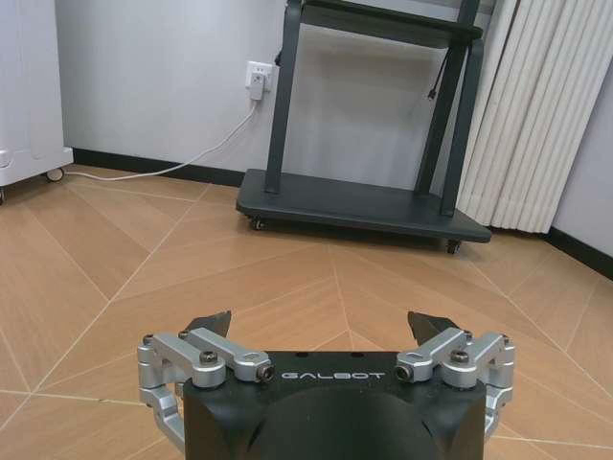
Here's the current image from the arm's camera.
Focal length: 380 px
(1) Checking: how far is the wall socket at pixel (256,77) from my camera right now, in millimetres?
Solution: It's roughly 1243 mm from the lens.
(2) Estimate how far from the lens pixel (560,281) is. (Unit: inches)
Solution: That's 40.0 in.
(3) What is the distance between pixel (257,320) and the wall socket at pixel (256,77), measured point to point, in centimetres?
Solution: The distance is about 90.9 cm.
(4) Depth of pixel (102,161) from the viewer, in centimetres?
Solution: Around 134.6 cm.
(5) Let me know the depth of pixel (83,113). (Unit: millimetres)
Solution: 1294 mm.
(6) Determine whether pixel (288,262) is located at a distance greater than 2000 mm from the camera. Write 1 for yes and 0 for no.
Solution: 0
